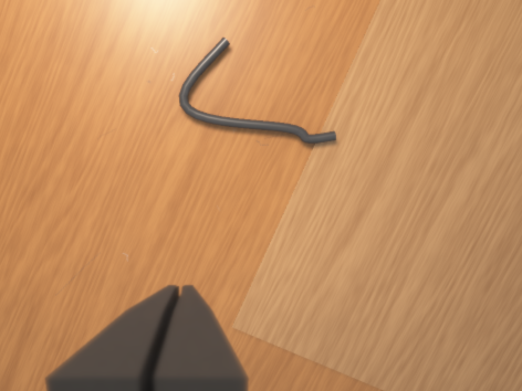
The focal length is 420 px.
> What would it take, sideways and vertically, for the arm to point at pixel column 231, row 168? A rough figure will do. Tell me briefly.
Just 21 mm to the right and 12 mm up.
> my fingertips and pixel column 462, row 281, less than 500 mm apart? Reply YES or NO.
YES
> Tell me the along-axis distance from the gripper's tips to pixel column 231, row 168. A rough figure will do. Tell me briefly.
168 mm in the pointing direction.
